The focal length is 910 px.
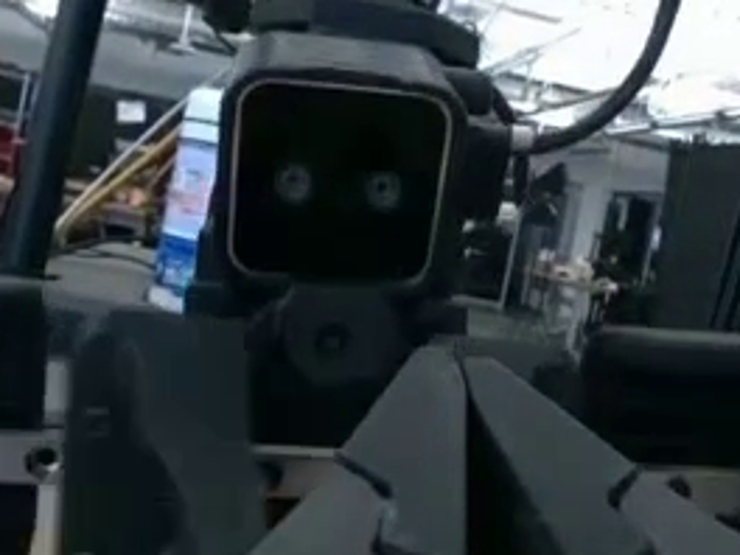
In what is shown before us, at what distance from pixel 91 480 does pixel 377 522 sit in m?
0.096

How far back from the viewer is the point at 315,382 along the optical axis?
177mm

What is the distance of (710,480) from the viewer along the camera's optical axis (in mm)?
179

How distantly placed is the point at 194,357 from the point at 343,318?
0.128 ft

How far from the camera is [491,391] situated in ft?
0.309

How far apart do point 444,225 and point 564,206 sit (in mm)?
4475

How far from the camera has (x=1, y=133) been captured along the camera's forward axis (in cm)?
480.6

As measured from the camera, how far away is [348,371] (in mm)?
179

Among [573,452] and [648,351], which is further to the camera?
[648,351]

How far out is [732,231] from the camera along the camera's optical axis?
383.2 cm

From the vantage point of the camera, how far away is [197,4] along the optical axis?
970 millimetres

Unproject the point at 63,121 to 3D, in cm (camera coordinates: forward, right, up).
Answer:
(90.9, -30.8, 15.7)

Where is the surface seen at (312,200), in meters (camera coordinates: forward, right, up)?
(0.181, -0.011, 0.016)

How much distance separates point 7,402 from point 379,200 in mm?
80

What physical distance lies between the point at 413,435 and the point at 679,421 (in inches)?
4.67

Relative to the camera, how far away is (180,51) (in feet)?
15.452

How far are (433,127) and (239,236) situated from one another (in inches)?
1.75

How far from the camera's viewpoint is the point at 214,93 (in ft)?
2.746

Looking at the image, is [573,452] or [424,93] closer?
[573,452]

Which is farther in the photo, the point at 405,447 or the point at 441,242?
the point at 441,242

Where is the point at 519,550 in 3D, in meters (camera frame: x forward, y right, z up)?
(0.077, 0.013, -0.023)
